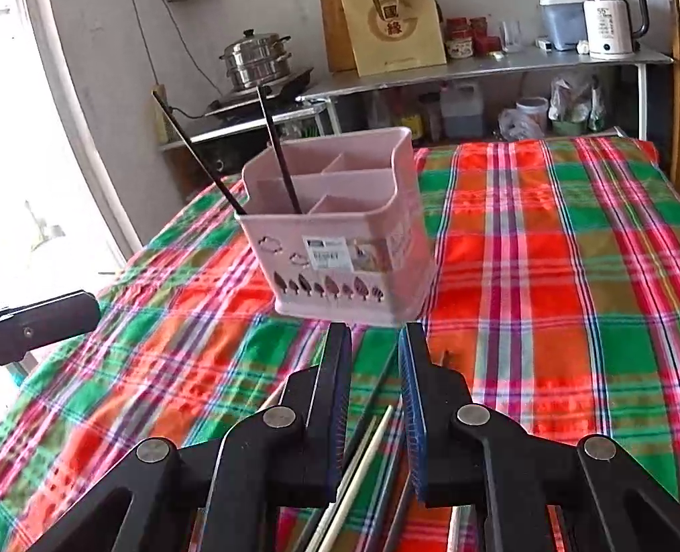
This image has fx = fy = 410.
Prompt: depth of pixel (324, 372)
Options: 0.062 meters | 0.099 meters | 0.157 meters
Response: 0.099 meters

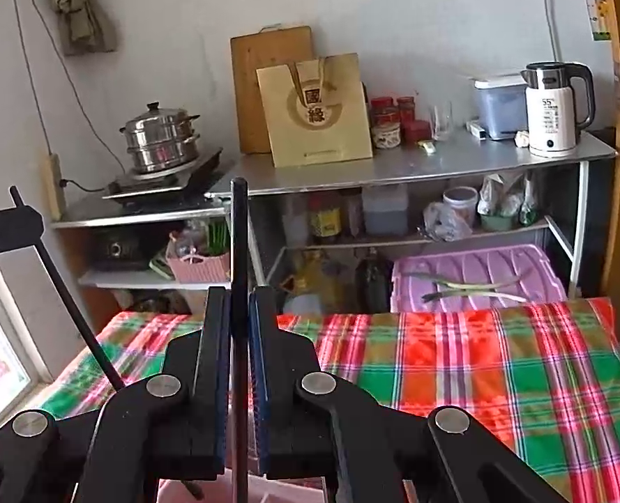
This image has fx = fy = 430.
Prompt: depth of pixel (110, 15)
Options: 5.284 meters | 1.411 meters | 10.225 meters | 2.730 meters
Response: 1.411 meters

